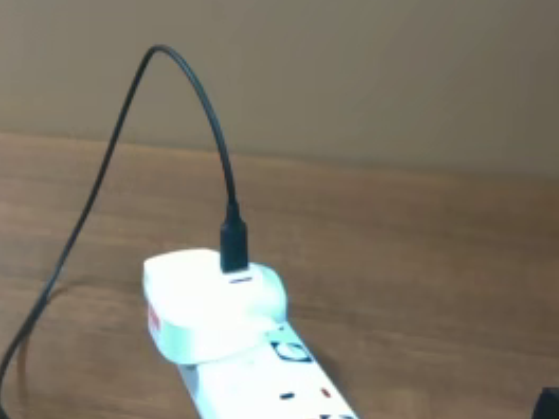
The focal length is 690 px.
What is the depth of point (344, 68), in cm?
60.8
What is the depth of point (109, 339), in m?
0.40
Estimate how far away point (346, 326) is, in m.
0.42
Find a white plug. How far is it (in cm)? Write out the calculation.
Location: (214, 310)
Edges: (149, 312), (283, 295)
Size in pixels = √((283 − 149)² + (312 − 295)²) = 135 px
Physical size ≈ 6.9 cm
Distance from the camera = focal length × physical size ÷ size in pixels = 690 × 6.9 ÷ 135 = 35.3 cm
